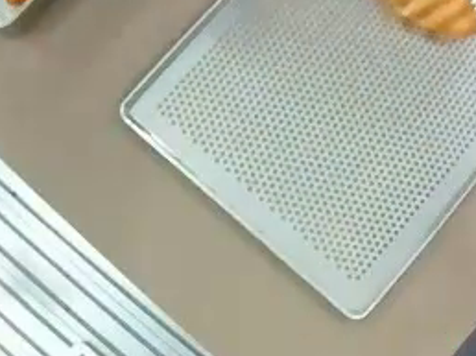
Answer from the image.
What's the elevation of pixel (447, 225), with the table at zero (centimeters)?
0.0 centimetres
